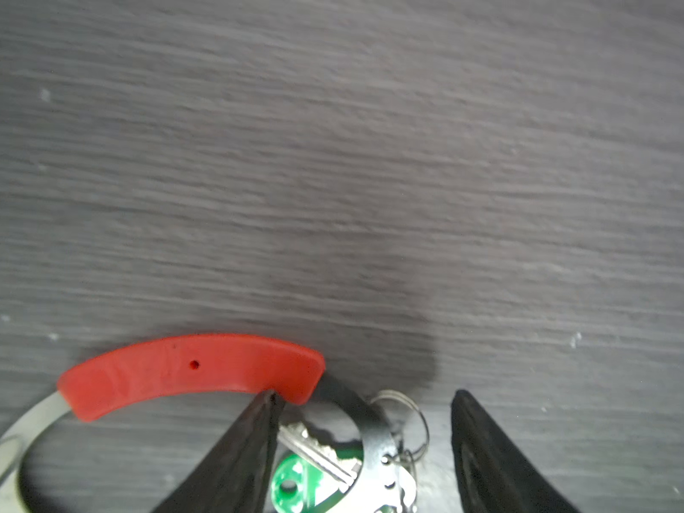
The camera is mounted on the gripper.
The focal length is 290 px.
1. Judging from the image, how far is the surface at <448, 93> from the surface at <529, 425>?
Roughly 12.3 cm.
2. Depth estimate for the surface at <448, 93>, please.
Looks like 10.2 cm.
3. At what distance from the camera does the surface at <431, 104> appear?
10.2 cm or so.
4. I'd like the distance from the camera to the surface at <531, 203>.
About 10.5 cm from the camera.
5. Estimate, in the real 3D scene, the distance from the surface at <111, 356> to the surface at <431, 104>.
It's about 13.4 cm.
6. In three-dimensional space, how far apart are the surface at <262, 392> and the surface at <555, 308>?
Around 11.1 cm, point to point.
